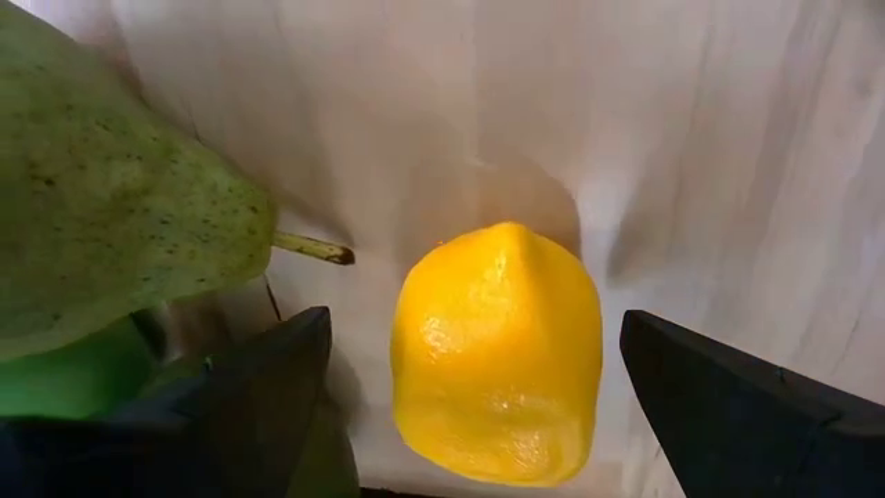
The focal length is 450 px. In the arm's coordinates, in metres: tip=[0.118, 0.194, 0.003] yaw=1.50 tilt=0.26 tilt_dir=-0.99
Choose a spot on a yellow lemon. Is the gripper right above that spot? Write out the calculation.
Yellow lemon: at (499, 352)
Going straight down, the gripper lands at: (486, 330)
Offset right in the picture ≈ 0.004 m
Offset up in the picture ≈ 0.007 m (as if seen from straight overhead; perspective puts the point's pixel below the landing spot)
Picture right, in the arm's axes = (cos(yaw), sin(yaw)) = (cos(1.50), sin(1.50)) = (0.071, 0.997)
Picture up, in the arm's axes = (-sin(yaw), cos(yaw)) = (-0.997, 0.071)
Move = offset right × picture right + offset up × picture up = 0.004 × (0.071, 0.997) + 0.007 × (-0.997, 0.071) = (-0.007, 0.004) m
Target = tip + move = (0.118, 0.194) + (-0.007, 0.004) = (0.111, 0.198) m
Length of the move = √((-0.007)² + 0.004²) = 0.008 m
Lined up (within 0.02 m)? 0.008 < 0.02, so yes
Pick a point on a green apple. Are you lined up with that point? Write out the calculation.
Green apple: at (62, 381)
Going straight down, the gripper lands at: (486, 330)
Offset right in the picture ≈ -0.093 m
Offset up in the picture ≈ -0.005 m
Picture right, in the arm's axes = (cos(yaw), sin(yaw)) = (cos(1.50), sin(1.50)) = (0.071, 0.997)
Picture up, in the arm's axes = (-sin(yaw), cos(yaw)) = (-0.997, 0.071)
Move = offset right × picture right + offset up × picture up = -0.093 × (0.071, 0.997) + (-0.005) × (-0.997, 0.071) = (-0.002, -0.093) m
Target = tip + move = (0.118, 0.194) + (-0.002, -0.093) = (0.116, 0.101) m
Length of the move = √((-0.002)² + (-0.093)²) = 0.093 m
Lined up (within 0.02 m)? 0.093 ≥ 0.02, so no
